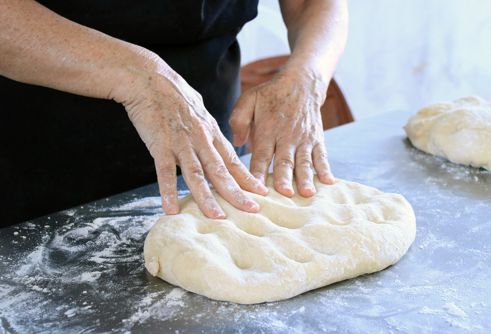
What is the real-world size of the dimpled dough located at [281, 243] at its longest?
I'd guess 0.310 m.
